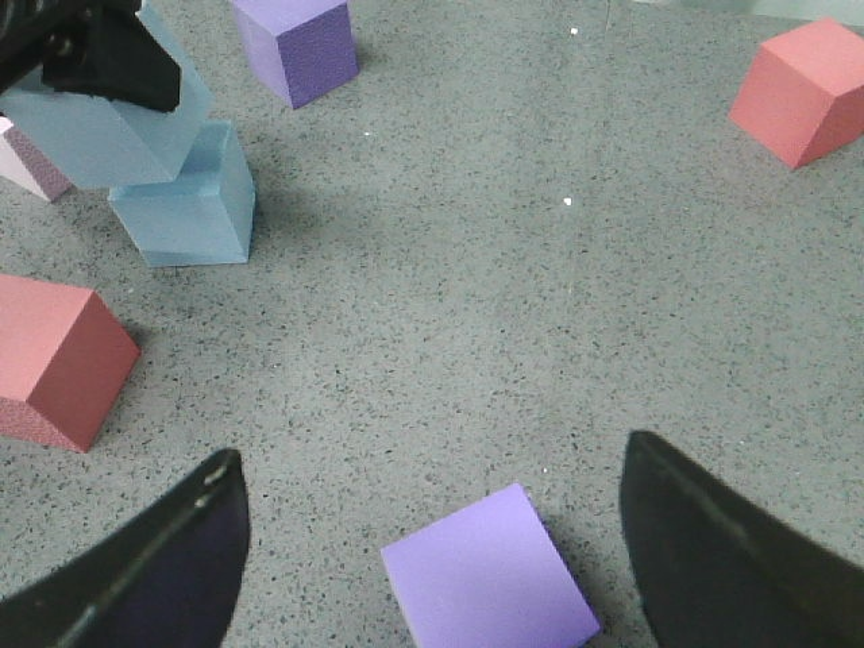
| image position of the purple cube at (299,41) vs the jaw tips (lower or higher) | higher |
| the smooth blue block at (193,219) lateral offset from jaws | left 136 mm |
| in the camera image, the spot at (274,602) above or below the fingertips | below |
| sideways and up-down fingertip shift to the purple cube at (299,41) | left 93 mm and up 82 mm |
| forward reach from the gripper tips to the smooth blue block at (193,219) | 267 mm |
